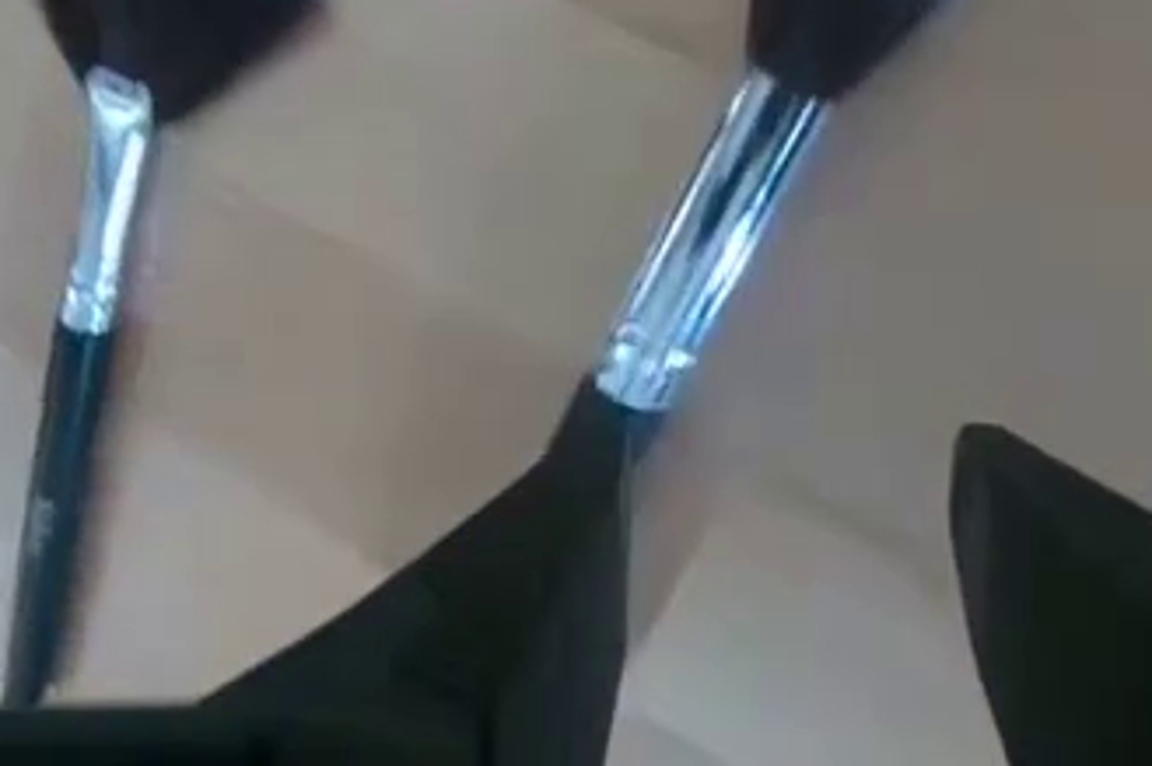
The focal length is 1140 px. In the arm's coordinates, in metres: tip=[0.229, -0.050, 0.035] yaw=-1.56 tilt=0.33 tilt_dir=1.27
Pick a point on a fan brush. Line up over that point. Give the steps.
Fan brush: at (103, 201)
Spot straight below the gripper: (883, 359)
Offset right in the picture: about -0.121 m
Offset up in the picture: about 0.016 m
Picture right, in the arm's axes = (cos(yaw), sin(yaw)) = (cos(-1.56), sin(-1.56)) = (0.011, -1.000)
Picture up, in the arm's axes = (-sin(yaw), cos(yaw)) = (1.000, 0.011)
Move = offset right * picture right + offset up * picture up = -0.121 * (0.011, -1.000) + 0.016 * (1.000, 0.011) = (0.015, 0.121) m
Target = tip + move = (0.229, -0.050) + (0.015, 0.121) = (0.244, 0.071) m
Distance to move = sqrt(0.015^2 + 0.121^2) = 0.122 m
Lined up before the move (within 0.02 m)? 0.122 >= 0.02, so no
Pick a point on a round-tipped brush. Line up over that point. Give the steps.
Round-tipped brush: at (751, 131)
Spot straight below the gripper: (883, 359)
Offset right in the picture: about -0.018 m
Offset up in the picture: about 0.029 m
Picture right, in the arm's axes = (cos(yaw), sin(yaw)) = (cos(-1.56), sin(-1.56)) = (0.011, -1.000)
Picture up, in the arm's axes = (-sin(yaw), cos(yaw)) = (1.000, 0.011)
Move = offset right * picture right + offset up * picture up = -0.018 * (0.011, -1.000) + 0.029 * (1.000, 0.011) = (0.029, 0.018) m
Target = tip + move = (0.229, -0.050) + (0.029, 0.018) = (0.258, -0.032) m
Distance to move = sqrt(0.029^2 + 0.018^2) = 0.034 m
Lined up before the move (within 0.02 m)? 0.034 >= 0.02, so no
